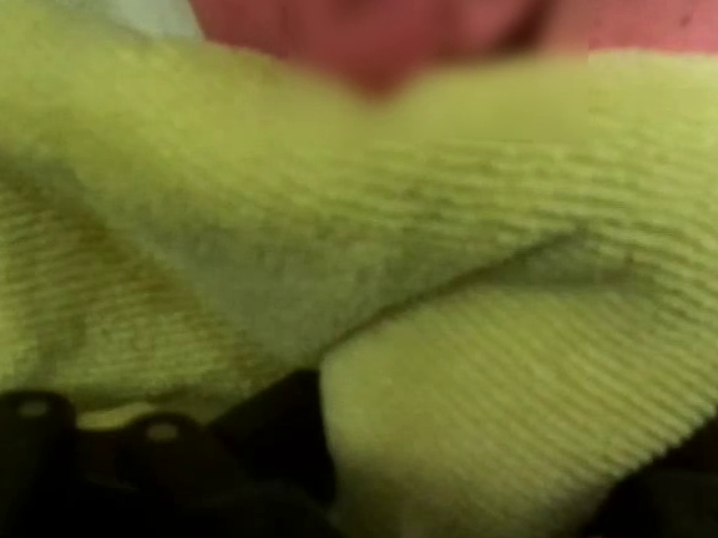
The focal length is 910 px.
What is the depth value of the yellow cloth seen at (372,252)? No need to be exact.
The depth is 10 centimeters.
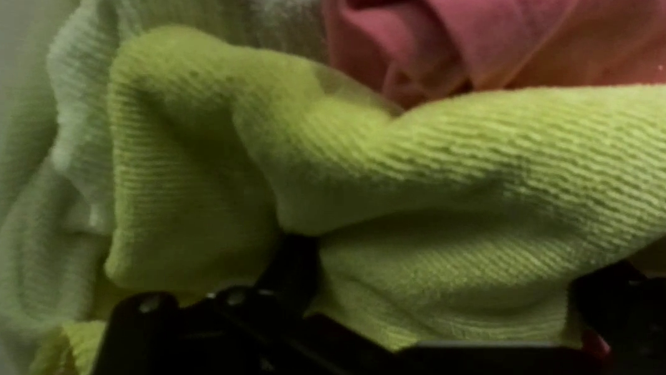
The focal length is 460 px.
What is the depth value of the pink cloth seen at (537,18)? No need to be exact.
The depth is 9 centimeters.
